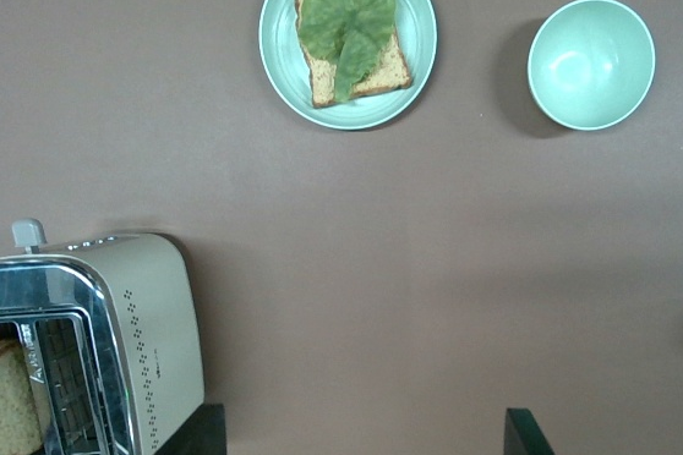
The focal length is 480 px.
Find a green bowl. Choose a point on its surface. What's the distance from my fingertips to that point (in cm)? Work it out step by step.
Where the fingertips would meet: pixel (365, 434), depth ≈ 16.4 cm
Green bowl: pixel (591, 60), depth ≈ 54.1 cm
Forward = object depth - fingertip depth = 54.1 - 16.4 = 37.7 cm
Right of the fingertips ≈ 23.6 cm
Down from the fingertips ≈ -28.6 cm
Distance = sqrt(forward^2 + right^2 + down^2) = sqrt(37.7^2 + 23.6^2 + (-28.6)^2) = 52.9 cm
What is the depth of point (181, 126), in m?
0.57
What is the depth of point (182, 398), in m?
0.54
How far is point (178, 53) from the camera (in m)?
0.55
